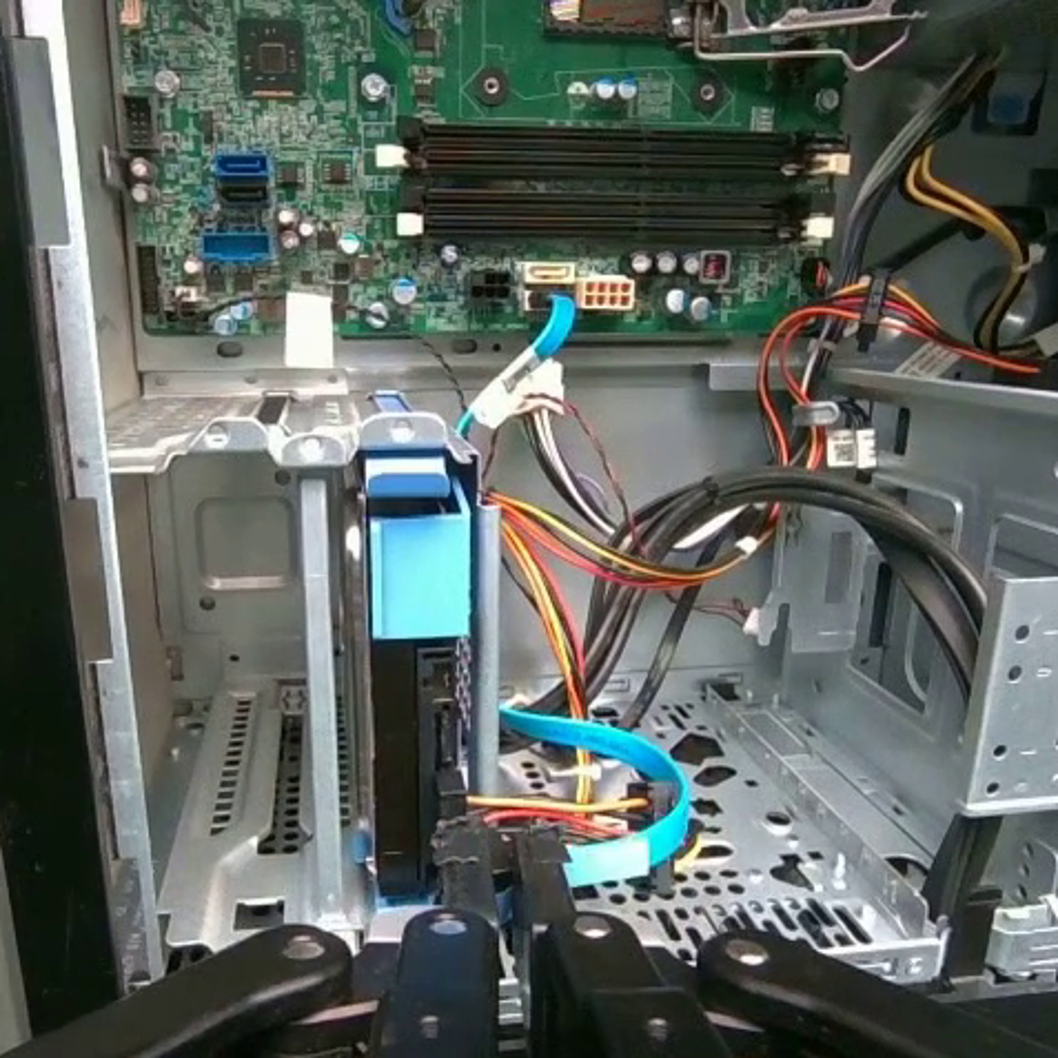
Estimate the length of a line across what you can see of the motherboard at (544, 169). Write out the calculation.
Real size ≈ 23.5 cm
Endpoints: (125, 169), (841, 169)
Size in pixels = 841 - 125 = 716 px
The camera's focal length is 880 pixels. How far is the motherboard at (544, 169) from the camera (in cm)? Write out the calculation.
Depth = focal length * real size / size in pixels = 880 * 23.5 / 716 = 28.9 cm
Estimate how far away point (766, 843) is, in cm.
27.1
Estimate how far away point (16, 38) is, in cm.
14.1
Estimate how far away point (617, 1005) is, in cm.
9.0
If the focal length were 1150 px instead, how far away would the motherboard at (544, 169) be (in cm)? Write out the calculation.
Depth = focal length * real size / size in pixels = 1150 * 23.5 / 716 = 37.7 cm
